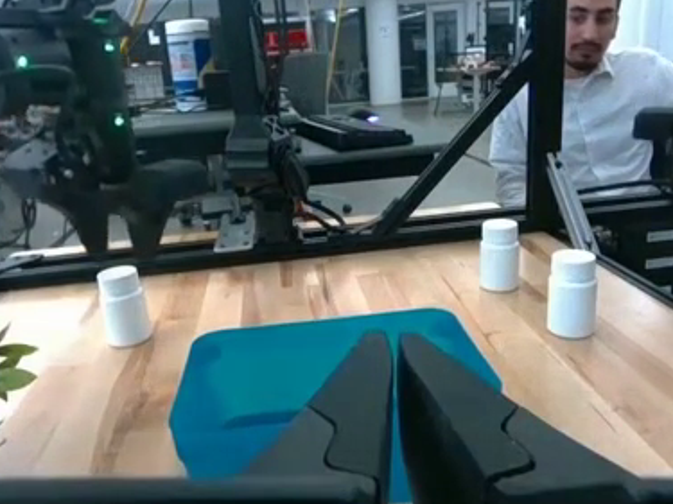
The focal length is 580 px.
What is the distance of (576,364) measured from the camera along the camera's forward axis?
455 mm

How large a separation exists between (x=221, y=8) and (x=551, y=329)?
19.46 inches

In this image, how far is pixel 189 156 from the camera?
107.8cm

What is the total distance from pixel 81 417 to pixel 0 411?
0.237 ft

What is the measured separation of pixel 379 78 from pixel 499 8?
34.38 inches

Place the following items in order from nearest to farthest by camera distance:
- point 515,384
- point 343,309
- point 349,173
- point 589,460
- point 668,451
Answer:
point 589,460 < point 668,451 < point 515,384 < point 343,309 < point 349,173

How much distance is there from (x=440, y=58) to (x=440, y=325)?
3.633m

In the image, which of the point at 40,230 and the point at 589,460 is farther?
the point at 40,230

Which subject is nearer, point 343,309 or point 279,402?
point 279,402

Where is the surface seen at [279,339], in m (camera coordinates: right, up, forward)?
(-0.042, -0.065, 0.430)

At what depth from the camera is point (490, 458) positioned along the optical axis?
0.202 feet

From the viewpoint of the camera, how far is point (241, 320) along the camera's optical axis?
58.5 cm

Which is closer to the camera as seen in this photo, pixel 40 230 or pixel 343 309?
pixel 343 309

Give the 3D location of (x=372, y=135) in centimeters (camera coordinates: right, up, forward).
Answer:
(7.1, 23.0, 115.0)

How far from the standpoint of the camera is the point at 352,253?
0.738 meters

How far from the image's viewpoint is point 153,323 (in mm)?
591

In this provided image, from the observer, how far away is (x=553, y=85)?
0.734 metres

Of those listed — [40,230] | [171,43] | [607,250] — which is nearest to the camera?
[607,250]

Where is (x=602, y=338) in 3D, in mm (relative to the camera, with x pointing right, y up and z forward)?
(227, -74, 492)

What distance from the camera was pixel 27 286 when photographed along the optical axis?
710mm

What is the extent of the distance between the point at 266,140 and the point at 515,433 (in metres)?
0.666

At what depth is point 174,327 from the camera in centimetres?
58.3

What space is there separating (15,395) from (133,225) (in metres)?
0.171
